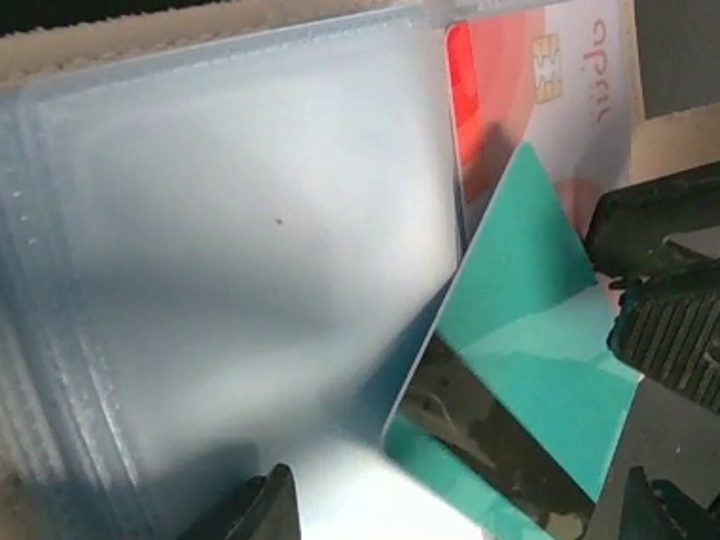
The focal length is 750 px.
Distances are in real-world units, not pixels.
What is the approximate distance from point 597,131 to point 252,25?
0.263 ft

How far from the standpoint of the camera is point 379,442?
11.2 centimetres

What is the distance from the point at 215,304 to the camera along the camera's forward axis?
8.7 cm

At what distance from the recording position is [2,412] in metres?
0.074

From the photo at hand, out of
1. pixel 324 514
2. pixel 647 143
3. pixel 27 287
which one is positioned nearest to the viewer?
pixel 27 287

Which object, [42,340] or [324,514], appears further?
[324,514]

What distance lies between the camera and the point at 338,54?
0.093m

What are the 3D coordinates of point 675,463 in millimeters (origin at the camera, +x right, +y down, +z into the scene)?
(96, 59, 218)

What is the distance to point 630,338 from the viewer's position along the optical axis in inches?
4.70

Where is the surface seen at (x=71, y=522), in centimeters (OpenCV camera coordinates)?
(-2.9, 2.6, 8.1)

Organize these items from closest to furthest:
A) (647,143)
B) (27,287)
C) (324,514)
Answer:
(27,287)
(324,514)
(647,143)

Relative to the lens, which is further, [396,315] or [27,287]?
[396,315]

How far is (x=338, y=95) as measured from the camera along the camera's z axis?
9.4 centimetres

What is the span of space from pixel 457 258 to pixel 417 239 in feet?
0.035

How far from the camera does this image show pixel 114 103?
0.075 m

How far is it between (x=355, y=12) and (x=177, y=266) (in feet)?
0.136

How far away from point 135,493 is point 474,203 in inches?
2.55

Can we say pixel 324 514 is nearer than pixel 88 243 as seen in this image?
No

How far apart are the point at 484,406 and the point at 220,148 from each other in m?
0.065

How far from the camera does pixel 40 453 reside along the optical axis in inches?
3.04

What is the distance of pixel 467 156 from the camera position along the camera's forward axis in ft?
0.379

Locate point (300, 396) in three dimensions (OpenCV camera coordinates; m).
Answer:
(-0.008, 0.017, 0.099)
